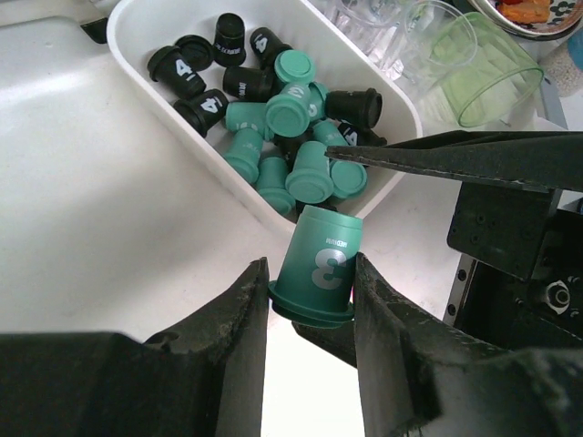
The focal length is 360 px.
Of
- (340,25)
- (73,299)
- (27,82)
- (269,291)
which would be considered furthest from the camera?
(340,25)

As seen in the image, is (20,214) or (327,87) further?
(327,87)

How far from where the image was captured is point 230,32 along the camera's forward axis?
308 millimetres

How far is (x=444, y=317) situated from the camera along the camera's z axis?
7.56 inches

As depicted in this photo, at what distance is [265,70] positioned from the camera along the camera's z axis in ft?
1.017

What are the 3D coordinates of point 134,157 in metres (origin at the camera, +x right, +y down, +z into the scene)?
(-0.132, -0.053, 0.297)

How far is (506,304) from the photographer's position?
16.3 cm

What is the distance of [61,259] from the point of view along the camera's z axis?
0.264m

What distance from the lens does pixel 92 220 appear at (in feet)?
0.906

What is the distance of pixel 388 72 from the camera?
1.237ft

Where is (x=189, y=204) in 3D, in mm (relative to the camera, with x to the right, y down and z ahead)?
(-86, -13, 296)

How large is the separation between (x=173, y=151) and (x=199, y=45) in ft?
0.363

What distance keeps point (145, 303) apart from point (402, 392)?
240 mm

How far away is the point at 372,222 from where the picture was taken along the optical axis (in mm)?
329

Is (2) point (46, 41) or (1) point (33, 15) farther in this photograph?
(2) point (46, 41)

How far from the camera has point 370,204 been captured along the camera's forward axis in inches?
10.35

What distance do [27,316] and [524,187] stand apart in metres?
0.306

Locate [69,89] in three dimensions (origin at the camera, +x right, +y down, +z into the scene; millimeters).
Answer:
(-190, -111, 301)

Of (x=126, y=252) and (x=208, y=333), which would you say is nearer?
(x=208, y=333)

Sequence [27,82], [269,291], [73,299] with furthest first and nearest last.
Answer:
[27,82] → [73,299] → [269,291]

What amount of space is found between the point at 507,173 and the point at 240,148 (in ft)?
0.671

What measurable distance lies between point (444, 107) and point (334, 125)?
0.143 metres

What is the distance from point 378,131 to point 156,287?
232 mm
